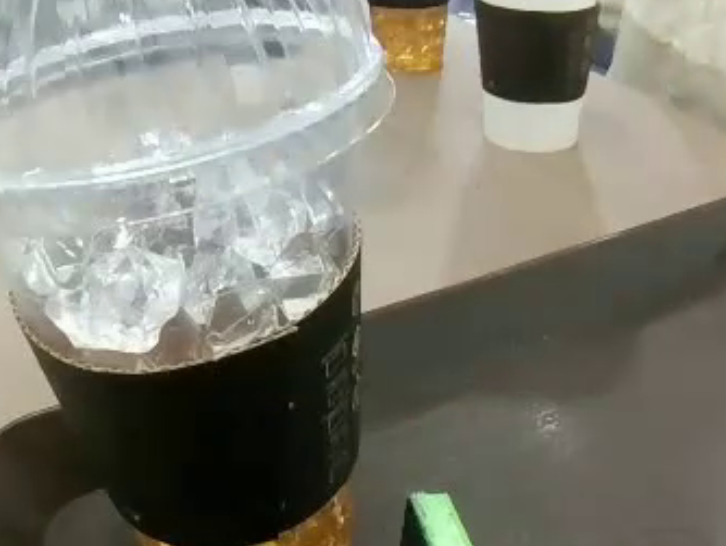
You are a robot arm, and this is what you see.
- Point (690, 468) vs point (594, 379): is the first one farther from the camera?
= no
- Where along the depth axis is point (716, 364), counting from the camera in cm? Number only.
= 29.8
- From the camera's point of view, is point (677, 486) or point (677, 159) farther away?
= point (677, 159)
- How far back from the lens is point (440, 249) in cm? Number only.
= 38.8
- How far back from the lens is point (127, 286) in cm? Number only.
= 12.6
